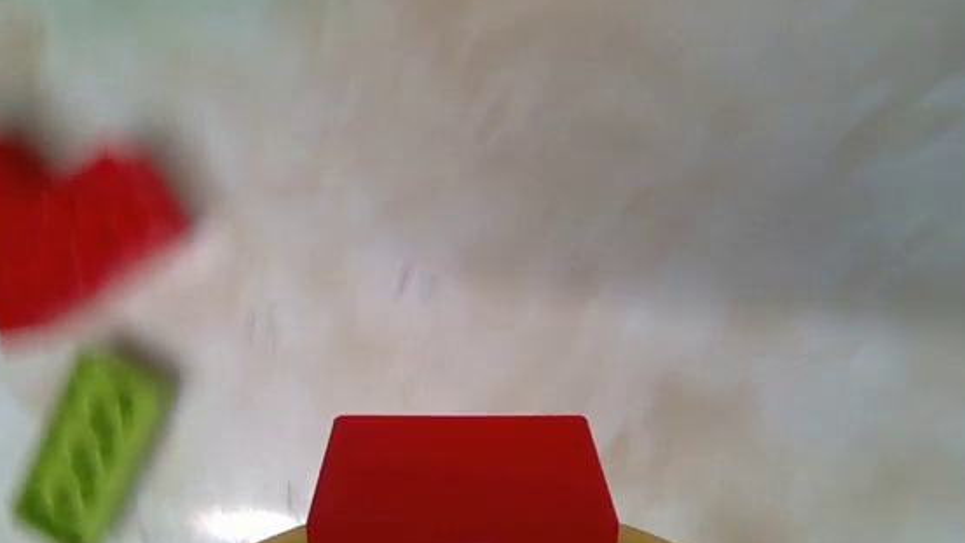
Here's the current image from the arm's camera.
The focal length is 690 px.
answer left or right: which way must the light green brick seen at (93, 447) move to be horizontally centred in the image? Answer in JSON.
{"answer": "right"}
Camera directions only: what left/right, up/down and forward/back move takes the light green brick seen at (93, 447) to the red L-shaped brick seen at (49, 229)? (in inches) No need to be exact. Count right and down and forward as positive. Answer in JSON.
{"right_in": 0, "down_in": -3, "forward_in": 0}
